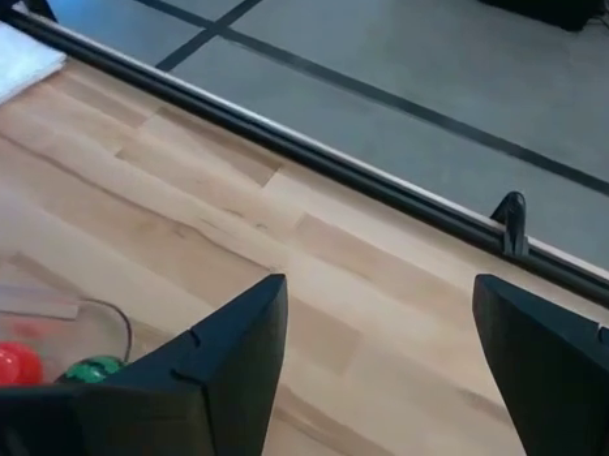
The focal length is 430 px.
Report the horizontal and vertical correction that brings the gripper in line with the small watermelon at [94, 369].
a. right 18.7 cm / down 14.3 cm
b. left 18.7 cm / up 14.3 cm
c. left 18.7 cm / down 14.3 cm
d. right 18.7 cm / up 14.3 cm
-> c
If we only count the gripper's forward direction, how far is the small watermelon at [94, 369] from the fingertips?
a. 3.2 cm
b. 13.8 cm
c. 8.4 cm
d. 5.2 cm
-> b
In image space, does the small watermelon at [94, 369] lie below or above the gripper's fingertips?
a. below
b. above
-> a
